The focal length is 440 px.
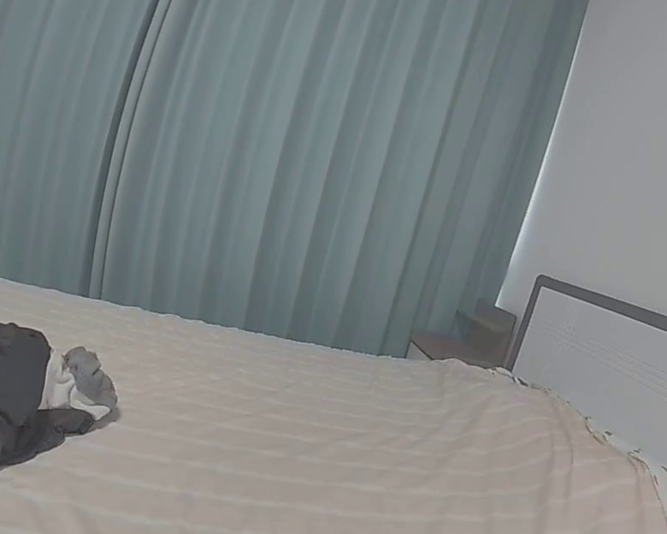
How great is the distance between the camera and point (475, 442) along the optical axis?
95.7cm

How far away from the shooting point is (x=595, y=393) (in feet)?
3.971

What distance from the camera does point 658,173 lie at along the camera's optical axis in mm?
1209

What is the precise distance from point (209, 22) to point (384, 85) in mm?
724

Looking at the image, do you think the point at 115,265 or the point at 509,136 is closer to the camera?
the point at 115,265

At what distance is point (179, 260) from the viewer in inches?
69.26

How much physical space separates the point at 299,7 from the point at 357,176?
2.345 ft

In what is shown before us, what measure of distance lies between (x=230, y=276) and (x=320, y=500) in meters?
1.246

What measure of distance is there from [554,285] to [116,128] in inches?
69.77

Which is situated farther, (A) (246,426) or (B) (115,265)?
(B) (115,265)

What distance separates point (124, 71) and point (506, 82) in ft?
5.143

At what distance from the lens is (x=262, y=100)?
5.619 ft

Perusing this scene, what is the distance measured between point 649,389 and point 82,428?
1368mm

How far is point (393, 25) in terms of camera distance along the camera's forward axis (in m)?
1.738

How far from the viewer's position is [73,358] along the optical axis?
0.723 metres

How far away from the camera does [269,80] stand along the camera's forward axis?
5.586 feet

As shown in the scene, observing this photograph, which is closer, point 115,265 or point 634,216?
point 634,216

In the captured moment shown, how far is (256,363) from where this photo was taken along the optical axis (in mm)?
1233

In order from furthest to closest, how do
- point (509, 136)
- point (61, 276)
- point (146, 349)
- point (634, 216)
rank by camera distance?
point (509, 136) → point (61, 276) → point (634, 216) → point (146, 349)

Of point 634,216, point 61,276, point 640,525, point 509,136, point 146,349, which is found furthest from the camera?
point 509,136

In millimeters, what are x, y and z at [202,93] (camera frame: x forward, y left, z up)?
(1674, 509, 663)

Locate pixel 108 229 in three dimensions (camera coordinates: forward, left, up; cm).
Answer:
(167.6, 87.2, 16.0)

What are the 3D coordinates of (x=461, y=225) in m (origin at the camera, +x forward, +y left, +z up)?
(1.955, -0.569, 0.197)
